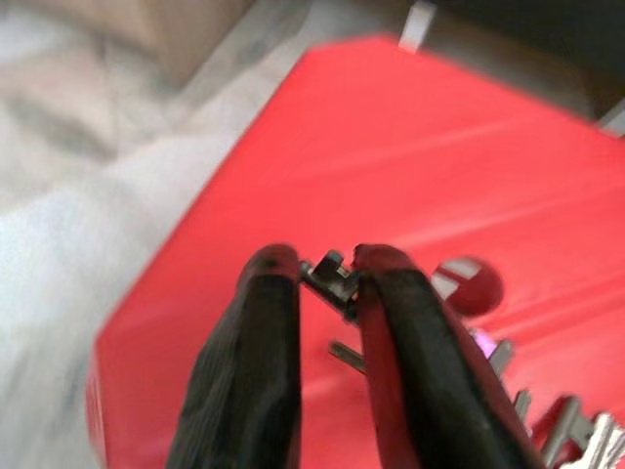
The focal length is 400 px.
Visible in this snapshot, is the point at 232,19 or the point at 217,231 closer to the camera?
the point at 217,231

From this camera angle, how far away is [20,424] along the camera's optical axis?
526mm

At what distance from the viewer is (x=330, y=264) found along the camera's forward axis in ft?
0.33

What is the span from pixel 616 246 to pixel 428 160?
10.0 cm

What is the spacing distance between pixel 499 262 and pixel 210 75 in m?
0.74

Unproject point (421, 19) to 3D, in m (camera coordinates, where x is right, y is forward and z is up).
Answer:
(0.198, 0.699, 0.383)

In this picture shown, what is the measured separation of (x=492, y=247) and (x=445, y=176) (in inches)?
1.67

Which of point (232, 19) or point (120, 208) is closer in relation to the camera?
point (120, 208)

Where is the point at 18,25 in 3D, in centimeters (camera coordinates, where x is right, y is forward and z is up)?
(-61.1, 82.4, 43.4)

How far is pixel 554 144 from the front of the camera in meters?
0.21

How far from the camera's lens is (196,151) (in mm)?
709

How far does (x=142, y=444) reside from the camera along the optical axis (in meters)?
0.15

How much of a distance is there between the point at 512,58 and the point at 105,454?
1.00m

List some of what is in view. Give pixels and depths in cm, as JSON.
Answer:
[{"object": "keys", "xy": [333, 277], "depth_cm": 10.1}, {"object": "red stool", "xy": [409, 156], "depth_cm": 20.4}]

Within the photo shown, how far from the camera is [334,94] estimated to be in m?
0.22

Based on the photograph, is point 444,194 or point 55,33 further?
point 55,33

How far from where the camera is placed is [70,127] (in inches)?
28.29

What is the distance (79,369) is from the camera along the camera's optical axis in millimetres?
557
